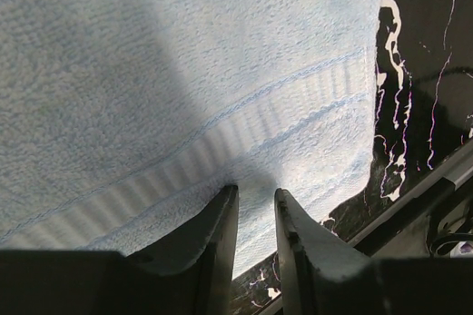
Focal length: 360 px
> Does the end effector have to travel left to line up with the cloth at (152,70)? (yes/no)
yes
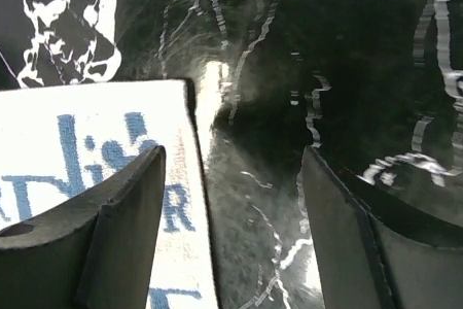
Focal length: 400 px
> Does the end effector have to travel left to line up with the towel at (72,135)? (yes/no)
yes
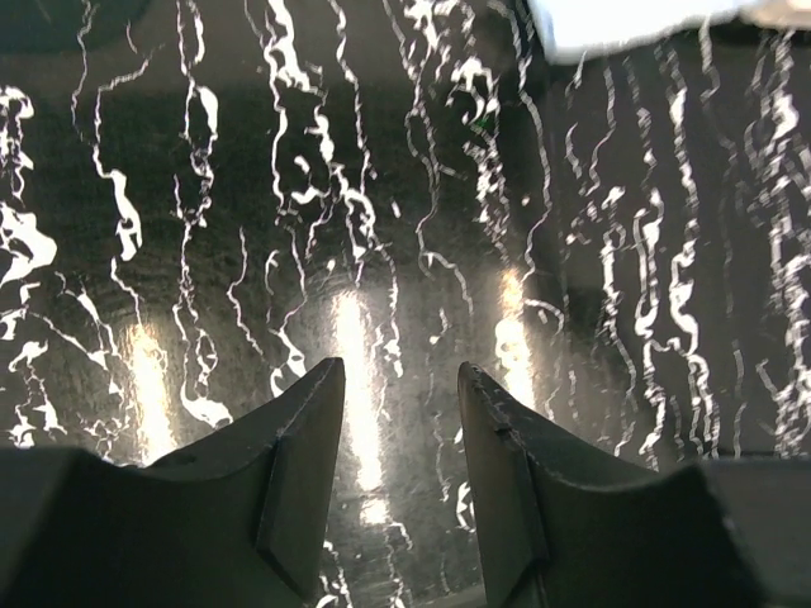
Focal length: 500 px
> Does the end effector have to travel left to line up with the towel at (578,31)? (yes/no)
no
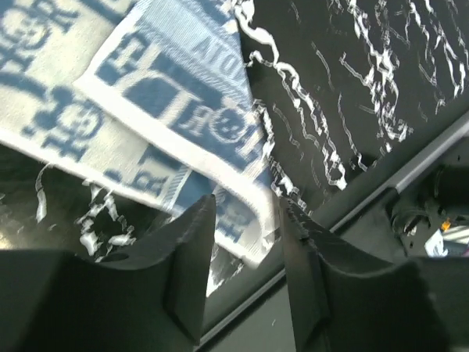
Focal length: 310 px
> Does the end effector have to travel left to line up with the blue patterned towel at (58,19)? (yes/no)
yes
